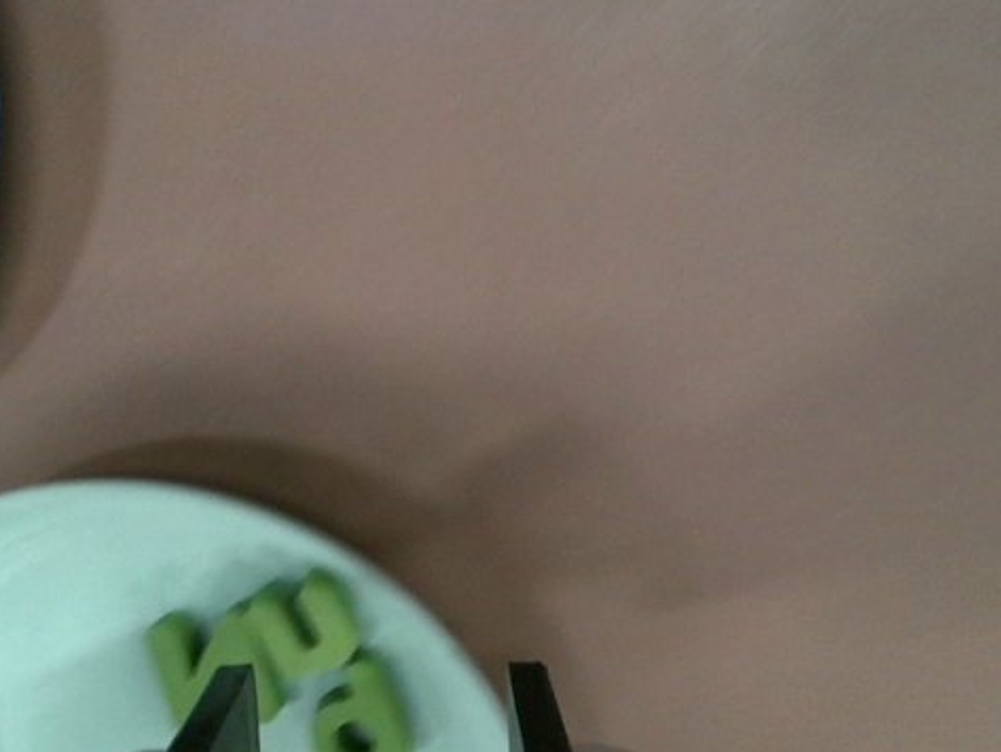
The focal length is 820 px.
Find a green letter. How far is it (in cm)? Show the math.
Position in the image: (360, 731)
Edge pixels: (314, 735), (399, 701)
Size in the image = √((399 - 314)² + (735 - 701)²) = 92 px
Real size ≈ 2.5 cm
Depth = focal length · real size / size in the image = 820 · 2.5 / 92 = 22.3 cm
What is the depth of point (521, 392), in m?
0.195
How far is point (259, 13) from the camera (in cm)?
18.3
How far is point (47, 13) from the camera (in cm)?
18.9
